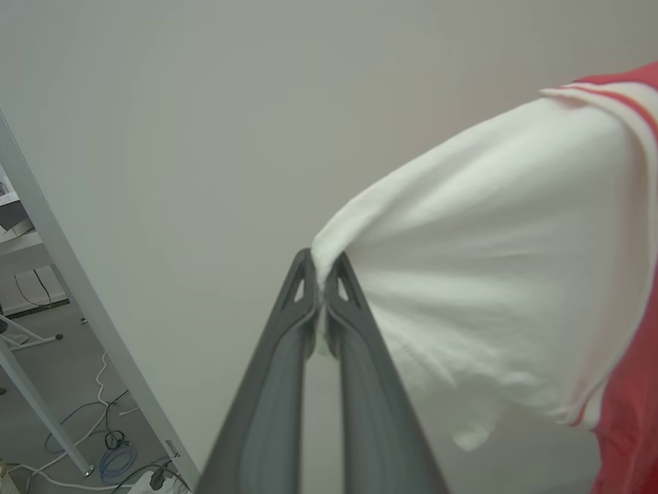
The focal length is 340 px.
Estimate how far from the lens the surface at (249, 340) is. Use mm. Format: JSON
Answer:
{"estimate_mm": 374}
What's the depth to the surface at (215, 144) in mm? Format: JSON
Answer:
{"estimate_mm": 287}
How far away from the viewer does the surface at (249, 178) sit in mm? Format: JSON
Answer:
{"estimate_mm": 302}
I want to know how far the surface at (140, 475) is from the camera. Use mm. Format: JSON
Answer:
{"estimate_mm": 914}
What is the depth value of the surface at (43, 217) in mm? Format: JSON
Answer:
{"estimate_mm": 294}
